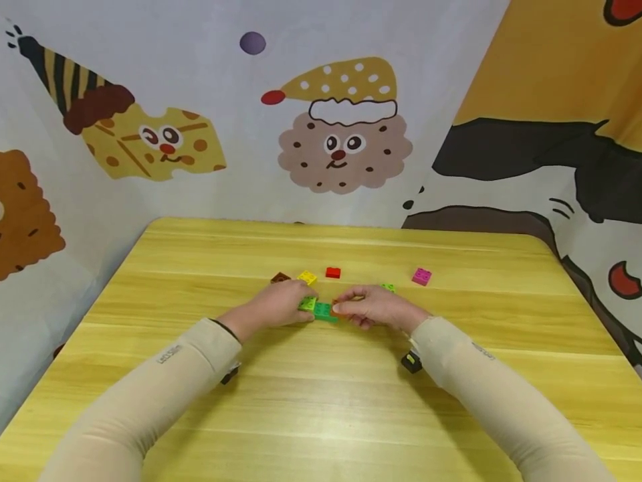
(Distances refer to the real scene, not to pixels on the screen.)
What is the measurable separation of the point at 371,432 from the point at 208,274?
45.1 cm

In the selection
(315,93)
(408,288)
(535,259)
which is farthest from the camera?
(535,259)

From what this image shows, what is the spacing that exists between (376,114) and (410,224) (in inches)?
14.14

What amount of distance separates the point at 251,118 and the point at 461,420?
65.4 centimetres

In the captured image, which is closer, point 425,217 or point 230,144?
point 230,144

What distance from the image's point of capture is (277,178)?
681 millimetres

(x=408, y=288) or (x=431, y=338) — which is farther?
(x=408, y=288)

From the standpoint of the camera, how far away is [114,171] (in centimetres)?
64.9

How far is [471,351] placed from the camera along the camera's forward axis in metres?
0.438

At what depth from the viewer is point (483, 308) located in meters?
0.655

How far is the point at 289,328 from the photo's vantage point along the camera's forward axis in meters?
0.585

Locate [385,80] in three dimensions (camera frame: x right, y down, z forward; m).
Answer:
(0.104, -0.290, 0.514)

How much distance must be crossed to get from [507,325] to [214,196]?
2.287 feet

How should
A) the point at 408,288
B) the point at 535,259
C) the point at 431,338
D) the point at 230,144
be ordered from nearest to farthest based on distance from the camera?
the point at 431,338 < the point at 230,144 < the point at 408,288 < the point at 535,259

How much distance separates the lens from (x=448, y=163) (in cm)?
66.1

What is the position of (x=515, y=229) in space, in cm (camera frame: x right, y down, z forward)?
(50.5, -3.4, 82.5)

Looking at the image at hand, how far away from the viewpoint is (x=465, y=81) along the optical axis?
51.6 cm

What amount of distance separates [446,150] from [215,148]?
463mm

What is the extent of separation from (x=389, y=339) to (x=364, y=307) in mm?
105

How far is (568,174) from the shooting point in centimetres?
72.6

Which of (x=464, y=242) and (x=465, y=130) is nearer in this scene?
(x=465, y=130)

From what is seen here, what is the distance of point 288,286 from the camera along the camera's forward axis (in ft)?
1.794

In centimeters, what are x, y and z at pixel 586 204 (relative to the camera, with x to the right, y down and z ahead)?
(54.4, -8.2, 65.3)
